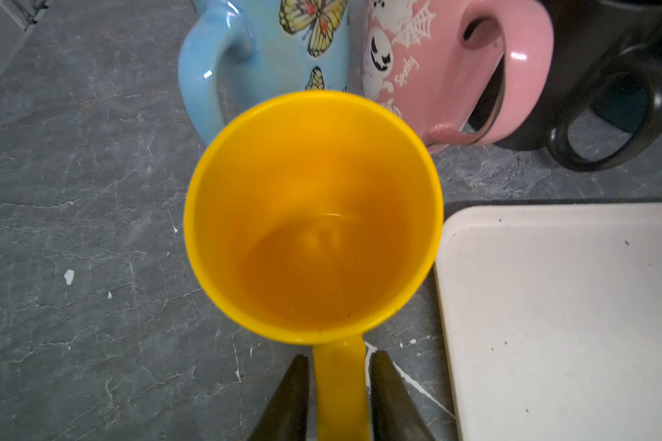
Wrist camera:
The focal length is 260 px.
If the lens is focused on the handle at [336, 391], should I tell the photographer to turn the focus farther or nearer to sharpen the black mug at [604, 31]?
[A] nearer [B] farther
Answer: B
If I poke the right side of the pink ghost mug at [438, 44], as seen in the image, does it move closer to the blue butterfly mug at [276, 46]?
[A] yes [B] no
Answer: A
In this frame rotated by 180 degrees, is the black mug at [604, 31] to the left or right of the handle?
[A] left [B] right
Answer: A
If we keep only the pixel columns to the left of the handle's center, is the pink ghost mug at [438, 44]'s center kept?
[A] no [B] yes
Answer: A
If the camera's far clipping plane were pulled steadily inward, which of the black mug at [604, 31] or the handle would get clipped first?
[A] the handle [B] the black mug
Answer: B
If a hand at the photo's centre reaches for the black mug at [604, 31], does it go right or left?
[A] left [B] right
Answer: B
